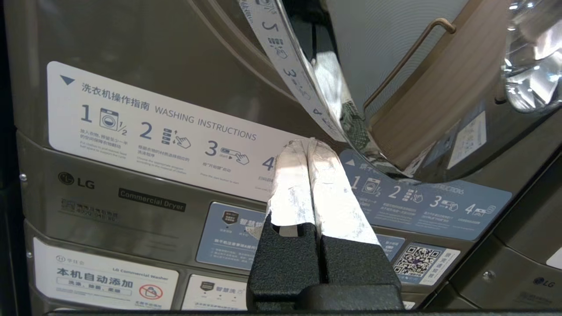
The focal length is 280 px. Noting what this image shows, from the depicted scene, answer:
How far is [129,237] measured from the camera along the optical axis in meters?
0.363

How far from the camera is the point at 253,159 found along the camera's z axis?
0.320 m

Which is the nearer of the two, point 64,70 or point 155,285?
point 64,70

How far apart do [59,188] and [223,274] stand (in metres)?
0.229

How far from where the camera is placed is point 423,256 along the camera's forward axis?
1.480 feet

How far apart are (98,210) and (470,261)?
0.606 meters

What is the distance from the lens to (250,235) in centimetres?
37.2

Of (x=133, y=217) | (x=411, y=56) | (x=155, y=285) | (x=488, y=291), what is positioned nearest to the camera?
(x=411, y=56)

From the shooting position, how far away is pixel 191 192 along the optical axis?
0.335 meters

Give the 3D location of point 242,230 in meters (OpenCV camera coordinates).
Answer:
(-0.052, 0.091, 0.367)

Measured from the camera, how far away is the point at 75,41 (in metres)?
0.256

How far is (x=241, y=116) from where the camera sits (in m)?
0.296

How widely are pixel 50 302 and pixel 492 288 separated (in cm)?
71.1

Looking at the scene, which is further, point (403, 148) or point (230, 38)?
point (403, 148)

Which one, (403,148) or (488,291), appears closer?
(403,148)

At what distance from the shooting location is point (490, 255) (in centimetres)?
49.7

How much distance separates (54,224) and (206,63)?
0.918 ft

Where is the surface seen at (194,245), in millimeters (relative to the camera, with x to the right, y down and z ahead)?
(-116, 113, 376)

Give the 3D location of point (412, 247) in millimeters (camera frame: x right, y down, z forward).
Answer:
(195, 133, 434)

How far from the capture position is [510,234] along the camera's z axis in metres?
0.476

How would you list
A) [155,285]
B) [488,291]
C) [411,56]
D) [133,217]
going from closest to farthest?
[411,56] < [133,217] < [155,285] < [488,291]

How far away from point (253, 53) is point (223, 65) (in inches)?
1.23

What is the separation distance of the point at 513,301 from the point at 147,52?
26.53 inches
